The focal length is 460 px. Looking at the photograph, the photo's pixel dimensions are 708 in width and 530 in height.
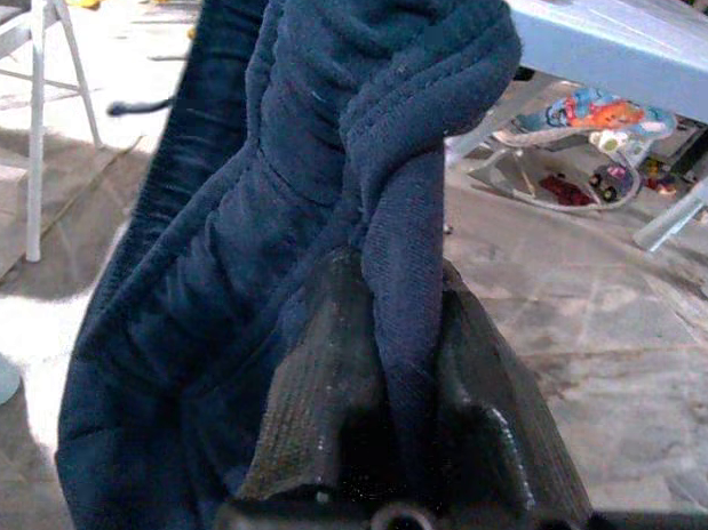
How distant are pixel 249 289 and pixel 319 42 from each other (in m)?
0.062

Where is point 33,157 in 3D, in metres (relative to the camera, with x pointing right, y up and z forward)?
(-0.612, 0.206, 0.874)

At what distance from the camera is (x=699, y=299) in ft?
4.905

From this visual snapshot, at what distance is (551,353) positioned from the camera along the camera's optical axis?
3.760 feet

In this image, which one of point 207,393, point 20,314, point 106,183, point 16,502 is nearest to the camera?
point 207,393

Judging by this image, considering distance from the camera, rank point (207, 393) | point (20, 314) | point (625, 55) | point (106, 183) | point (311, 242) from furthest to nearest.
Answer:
point (106, 183) > point (20, 314) > point (625, 55) > point (207, 393) > point (311, 242)

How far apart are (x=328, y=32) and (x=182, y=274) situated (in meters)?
0.075

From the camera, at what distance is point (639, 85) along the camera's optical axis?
44.0 centimetres

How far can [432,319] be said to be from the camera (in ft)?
0.205

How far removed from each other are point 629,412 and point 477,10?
1.260 meters

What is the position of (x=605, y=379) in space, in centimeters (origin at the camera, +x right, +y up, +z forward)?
(61.7, -28.2, 113.9)

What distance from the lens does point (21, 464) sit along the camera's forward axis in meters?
0.710

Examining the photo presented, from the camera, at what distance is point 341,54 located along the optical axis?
0.077m

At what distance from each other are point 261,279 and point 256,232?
12mm

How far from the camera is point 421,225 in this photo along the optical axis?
63mm

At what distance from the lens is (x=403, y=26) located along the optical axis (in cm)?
7.0

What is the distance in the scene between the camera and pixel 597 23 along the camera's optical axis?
0.439 metres

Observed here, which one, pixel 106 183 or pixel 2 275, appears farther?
pixel 106 183

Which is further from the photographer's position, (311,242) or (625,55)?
(625,55)

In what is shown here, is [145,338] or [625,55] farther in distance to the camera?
[625,55]

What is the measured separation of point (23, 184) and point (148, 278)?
3.854 ft

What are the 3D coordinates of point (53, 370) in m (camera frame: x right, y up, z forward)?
(-0.524, -0.184, 0.801)
